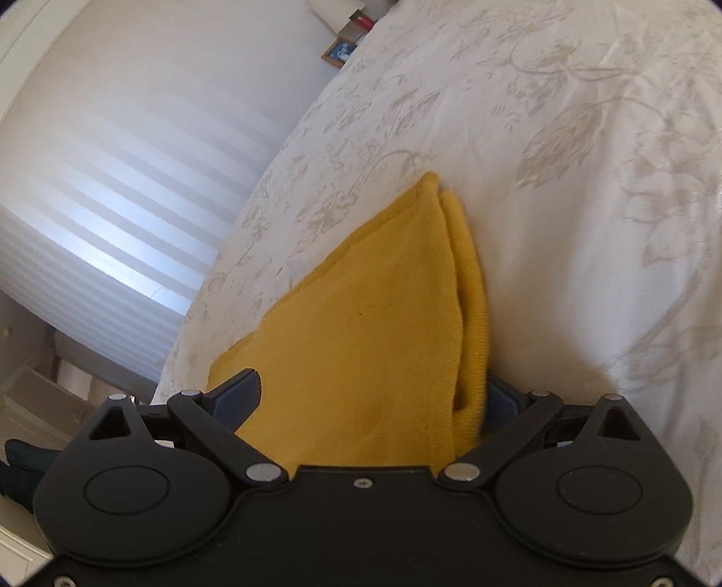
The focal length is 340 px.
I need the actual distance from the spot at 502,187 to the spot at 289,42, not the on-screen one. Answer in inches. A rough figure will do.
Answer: 66in
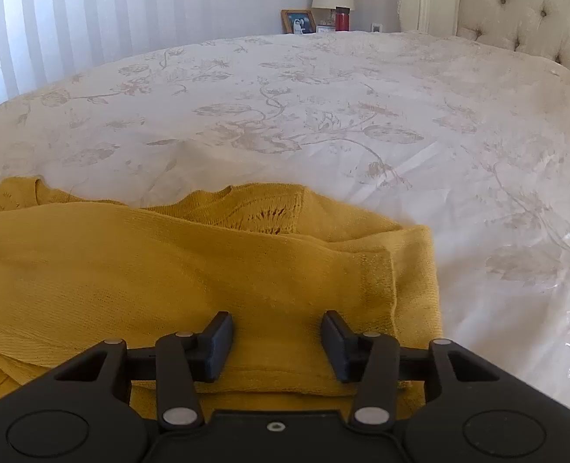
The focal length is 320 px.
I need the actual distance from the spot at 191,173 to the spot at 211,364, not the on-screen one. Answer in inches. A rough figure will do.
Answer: 7in
